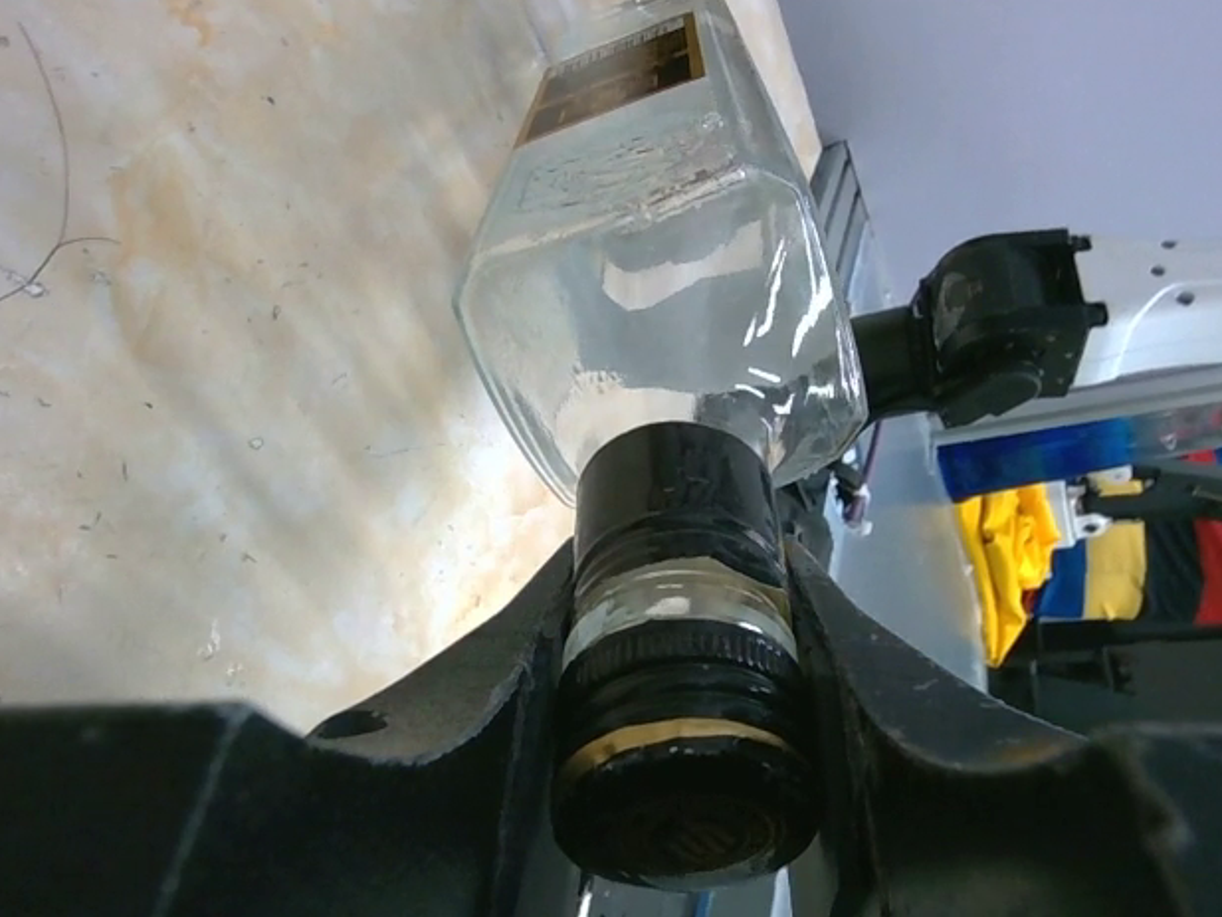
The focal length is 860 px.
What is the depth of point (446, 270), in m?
0.230
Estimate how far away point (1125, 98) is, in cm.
67.0
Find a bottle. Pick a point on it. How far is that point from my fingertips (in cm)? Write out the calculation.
Where the fingertips would meet: pixel (683, 557), depth: about 14.9 cm
Bottle: pixel (654, 317), depth: about 13.8 cm
Forward = object depth - fingertip depth = 13.8 - 14.9 = -1.1 cm
Right of the fingertips: about -0.5 cm
Down from the fingertips: about -4.0 cm
Straight-line distance = sqrt(forward^2 + right^2 + down^2) = sqrt((-1.1)^2 + (-0.5)^2 + (-4.0)^2) = 4.2 cm
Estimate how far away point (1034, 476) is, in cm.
88.3
